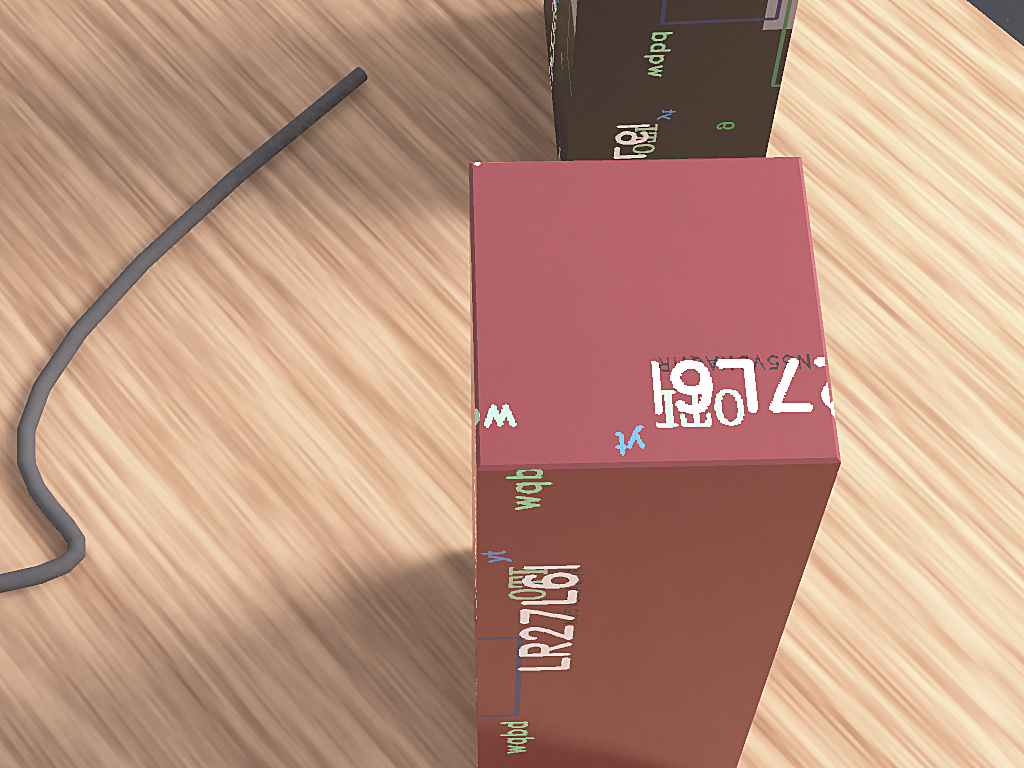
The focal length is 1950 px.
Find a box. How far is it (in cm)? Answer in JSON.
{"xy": [640, 452], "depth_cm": 37.5}
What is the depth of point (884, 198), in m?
0.64
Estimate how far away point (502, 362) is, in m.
0.39
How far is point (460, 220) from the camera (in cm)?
63.2
